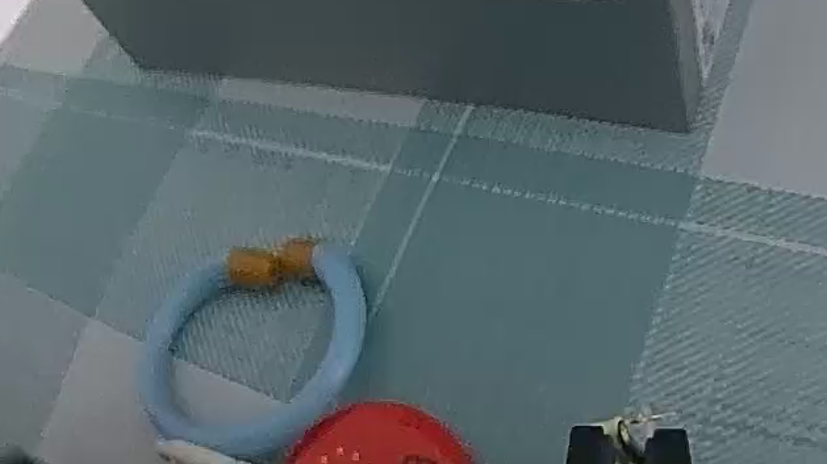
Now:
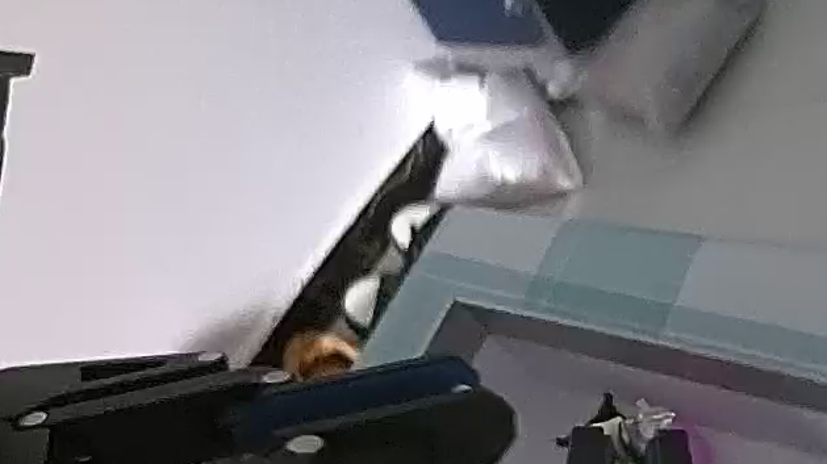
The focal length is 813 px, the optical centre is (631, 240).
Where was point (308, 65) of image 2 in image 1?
out of view
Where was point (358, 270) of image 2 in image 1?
hidden
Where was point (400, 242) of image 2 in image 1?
hidden
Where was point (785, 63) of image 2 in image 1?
out of view
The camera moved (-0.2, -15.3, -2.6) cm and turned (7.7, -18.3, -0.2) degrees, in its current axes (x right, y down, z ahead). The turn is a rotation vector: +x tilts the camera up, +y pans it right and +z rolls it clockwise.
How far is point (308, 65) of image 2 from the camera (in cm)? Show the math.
Same point in image 1: out of view, so can't triangulate
Depth by eye ≈ 99.7 cm
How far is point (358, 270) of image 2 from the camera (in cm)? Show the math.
Same point in image 1: hidden, so can't triangulate
Depth by eye ≈ 107.7 cm
